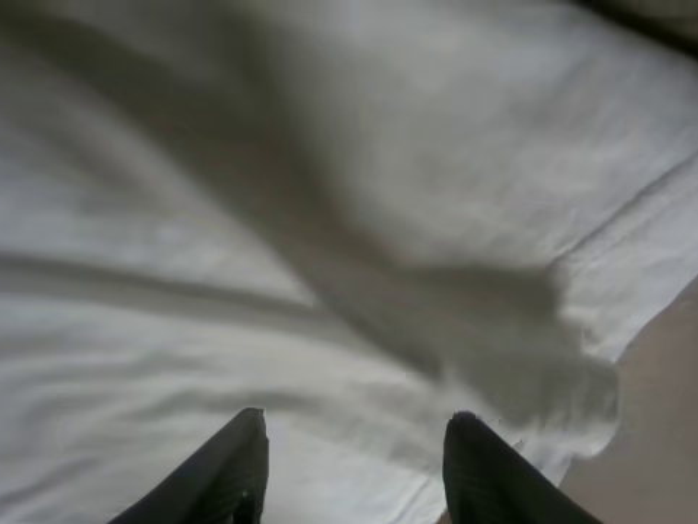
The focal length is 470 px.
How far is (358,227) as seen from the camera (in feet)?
0.39

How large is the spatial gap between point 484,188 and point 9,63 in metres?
0.10

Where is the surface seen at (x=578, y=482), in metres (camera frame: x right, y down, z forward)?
(0.100, 0.096, 0.203)

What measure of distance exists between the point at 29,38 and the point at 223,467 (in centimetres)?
8.7

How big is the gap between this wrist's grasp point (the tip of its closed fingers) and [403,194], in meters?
0.05

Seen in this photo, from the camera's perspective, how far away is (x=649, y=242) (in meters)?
0.12

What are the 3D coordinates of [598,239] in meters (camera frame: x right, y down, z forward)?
(0.063, -0.006, 0.118)

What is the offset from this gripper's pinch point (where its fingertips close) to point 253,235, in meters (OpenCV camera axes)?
(-0.025, -0.041, 0.023)

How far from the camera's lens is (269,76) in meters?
0.09

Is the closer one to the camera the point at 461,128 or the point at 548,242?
the point at 461,128

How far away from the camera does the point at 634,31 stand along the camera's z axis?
0.08m

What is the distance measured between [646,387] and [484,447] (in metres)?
0.11

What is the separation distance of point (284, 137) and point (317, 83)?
14 mm

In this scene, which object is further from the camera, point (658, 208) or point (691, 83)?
point (658, 208)

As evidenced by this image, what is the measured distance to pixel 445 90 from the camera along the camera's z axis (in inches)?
3.65

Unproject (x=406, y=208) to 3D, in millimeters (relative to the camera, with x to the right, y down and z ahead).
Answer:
(14, -13, 114)

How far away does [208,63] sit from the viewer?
9.2 cm

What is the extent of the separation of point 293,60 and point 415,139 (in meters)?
0.03

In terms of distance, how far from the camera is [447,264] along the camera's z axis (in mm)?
125

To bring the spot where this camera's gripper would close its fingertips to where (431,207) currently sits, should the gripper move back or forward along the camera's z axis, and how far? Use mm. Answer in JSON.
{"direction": "forward", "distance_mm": 19}

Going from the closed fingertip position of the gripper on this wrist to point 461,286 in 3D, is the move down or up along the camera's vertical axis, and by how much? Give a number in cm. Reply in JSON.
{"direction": "up", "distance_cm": 2.8}

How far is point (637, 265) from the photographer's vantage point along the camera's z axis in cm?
12.1

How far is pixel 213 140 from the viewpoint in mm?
103

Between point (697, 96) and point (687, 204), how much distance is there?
2.7 centimetres
